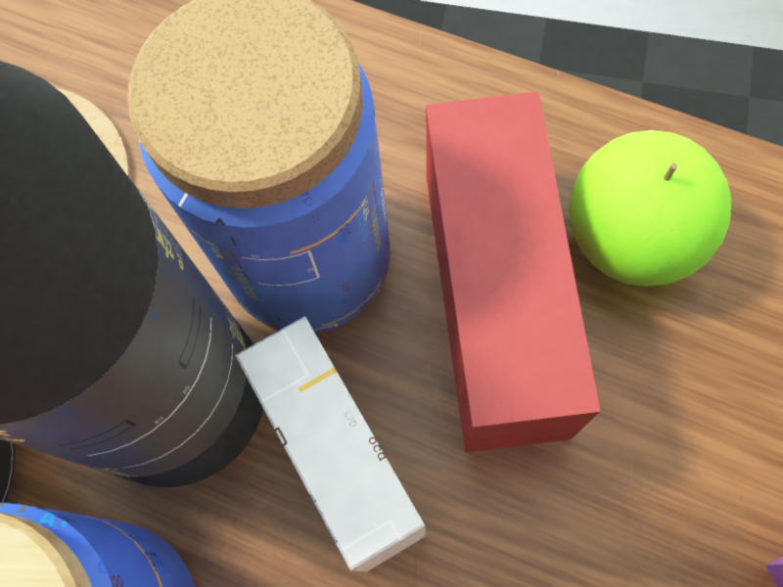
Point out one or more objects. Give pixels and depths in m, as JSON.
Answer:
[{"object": "box", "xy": [331, 447], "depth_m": 0.273}]

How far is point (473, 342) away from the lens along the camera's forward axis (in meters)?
0.295

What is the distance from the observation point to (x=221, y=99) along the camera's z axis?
0.239 metres

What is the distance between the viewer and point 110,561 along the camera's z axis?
0.828 ft

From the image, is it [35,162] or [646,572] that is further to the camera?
[646,572]

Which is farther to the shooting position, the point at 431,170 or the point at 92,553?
the point at 431,170

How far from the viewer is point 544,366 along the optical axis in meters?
0.292

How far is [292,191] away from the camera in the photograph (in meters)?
0.239

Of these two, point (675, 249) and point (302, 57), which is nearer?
point (302, 57)

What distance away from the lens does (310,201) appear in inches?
9.77

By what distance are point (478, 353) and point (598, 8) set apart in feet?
3.827

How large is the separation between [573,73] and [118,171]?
259mm

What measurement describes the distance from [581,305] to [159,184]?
186 mm

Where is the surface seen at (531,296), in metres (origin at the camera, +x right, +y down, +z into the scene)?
(0.048, 0.001, 0.299)

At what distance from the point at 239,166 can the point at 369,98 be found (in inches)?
1.94

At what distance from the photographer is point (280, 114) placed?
9.32 inches

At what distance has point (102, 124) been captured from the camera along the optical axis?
0.393 meters

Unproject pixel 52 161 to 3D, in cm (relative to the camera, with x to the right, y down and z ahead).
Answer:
(-6.6, -2.5, 16.8)
